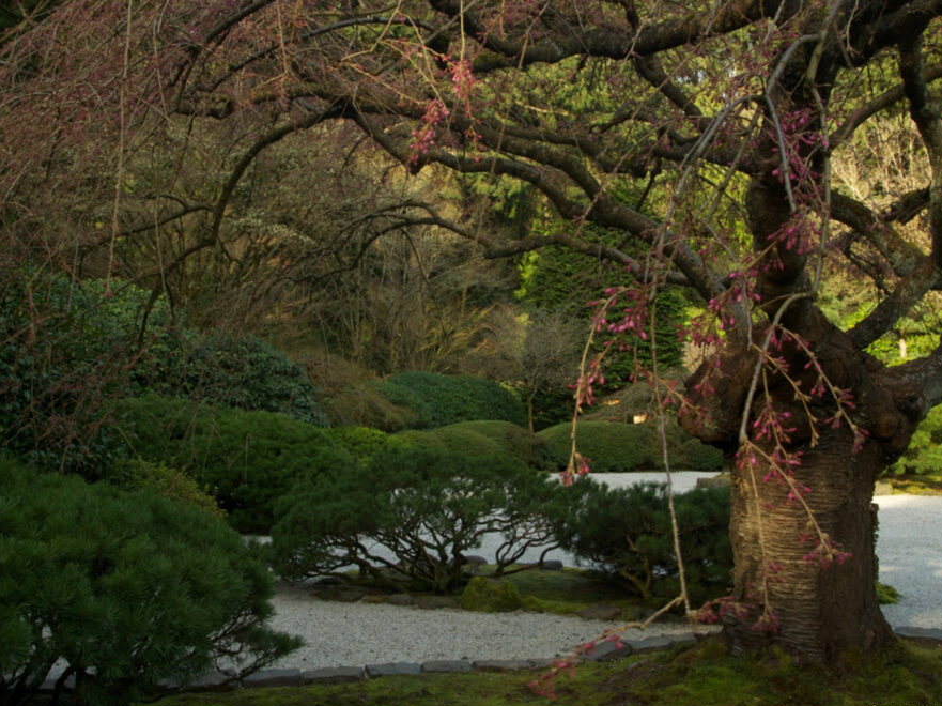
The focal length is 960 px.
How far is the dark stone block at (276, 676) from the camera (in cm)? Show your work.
Opposite edges: (243, 680), (303, 676)
Real span ≈ 25.2 cm
Apparent span = √((303 - 243)² + (680 - 676)²) = 60 px
Distance = focal length · real span / apparent span = 960 · 25.2 / 60 = 403.2 cm
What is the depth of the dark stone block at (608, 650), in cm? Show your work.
Opposite edges: (584, 655), (631, 648)
Real span ≈ 21.4 cm
Apparent span = √((631 - 584)² + (655 - 648)²) = 48 px
Distance = focal length · real span / apparent span = 960 · 21.4 / 48 = 428.0 cm
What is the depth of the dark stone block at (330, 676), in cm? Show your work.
Opposite edges: (303, 677), (364, 672)
Real span ≈ 26.2 cm
Apparent span = √((364 - 303)² + (677 - 672)²) = 61 px
Distance = focal length · real span / apparent span = 960 · 26.2 / 61 = 412.3 cm
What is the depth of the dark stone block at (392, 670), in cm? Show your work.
Opposite edges: (365, 671), (421, 668)
Real span ≈ 24.5 cm
Apparent span = √((421 - 365)² + (671 - 668)²) = 56 px
Distance = focal length · real span / apparent span = 960 · 24.5 / 56 = 420.0 cm
